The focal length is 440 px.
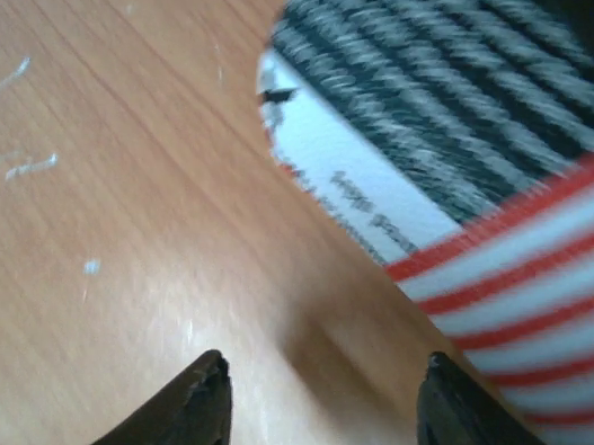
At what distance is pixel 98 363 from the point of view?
13.1 centimetres

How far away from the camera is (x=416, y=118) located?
6.6 cm

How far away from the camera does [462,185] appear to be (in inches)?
2.42

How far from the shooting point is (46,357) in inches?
5.38

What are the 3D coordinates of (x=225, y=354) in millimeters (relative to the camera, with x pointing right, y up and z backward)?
(-19, -35, -117)

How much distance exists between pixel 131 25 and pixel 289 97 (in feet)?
0.254

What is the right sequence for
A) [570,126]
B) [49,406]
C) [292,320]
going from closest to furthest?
[570,126] < [292,320] < [49,406]

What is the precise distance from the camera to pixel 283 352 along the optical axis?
11.2 cm

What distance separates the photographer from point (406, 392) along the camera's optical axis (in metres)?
0.103

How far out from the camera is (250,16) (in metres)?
0.115

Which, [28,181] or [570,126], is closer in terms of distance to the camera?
[570,126]

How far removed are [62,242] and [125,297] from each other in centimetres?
2.8

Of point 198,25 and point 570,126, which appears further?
point 198,25

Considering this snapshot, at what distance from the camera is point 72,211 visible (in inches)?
5.27

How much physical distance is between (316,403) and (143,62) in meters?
0.104

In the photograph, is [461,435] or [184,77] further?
[184,77]

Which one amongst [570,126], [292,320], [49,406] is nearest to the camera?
[570,126]

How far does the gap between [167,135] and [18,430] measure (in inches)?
4.06

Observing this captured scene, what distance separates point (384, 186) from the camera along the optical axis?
0.222 feet

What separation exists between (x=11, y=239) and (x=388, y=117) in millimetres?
129

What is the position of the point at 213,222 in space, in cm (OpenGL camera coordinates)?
(-2.2, 0.0, -11.9)

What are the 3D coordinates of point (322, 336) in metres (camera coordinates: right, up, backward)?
(0.006, -0.028, -0.109)

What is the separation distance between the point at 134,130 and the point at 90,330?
6.0 cm
